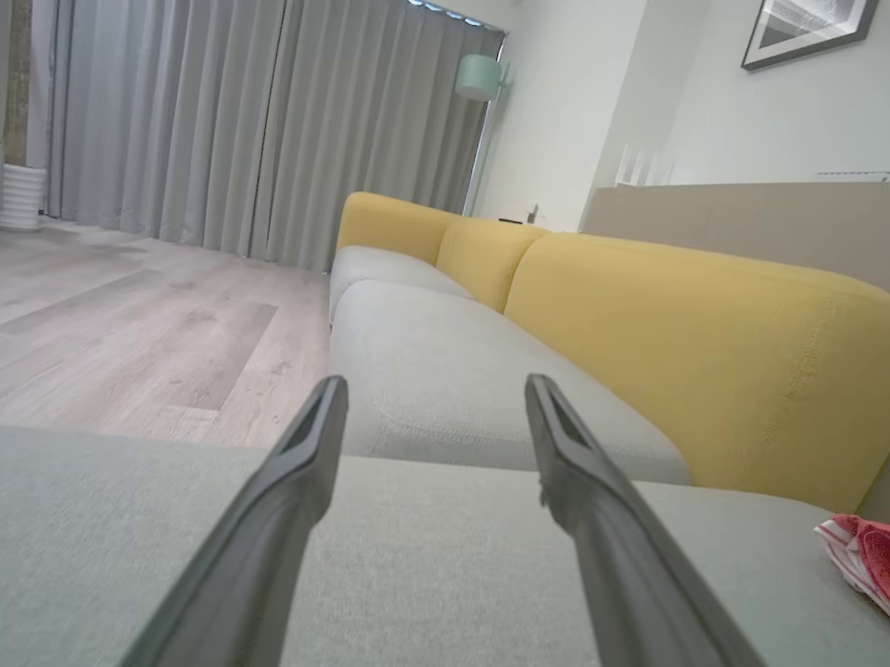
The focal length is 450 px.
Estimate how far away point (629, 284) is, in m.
1.052
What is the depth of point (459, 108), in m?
3.403
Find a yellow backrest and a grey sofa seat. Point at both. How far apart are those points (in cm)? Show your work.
Yellow backrest: at (760, 353), depth ≈ 71.0 cm
Grey sofa seat: at (435, 358), depth ≈ 80.9 cm
Gap in the image plane ≈ 51.8 cm
Depth gap = 80.9 - 71.0 = 9.9 cm
Distance = sqrt(gap in the image plane^2 + depth gap^2) = sqrt(51.8^2 + 9.9^2) = 52.7 cm
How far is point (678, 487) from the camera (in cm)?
53.7
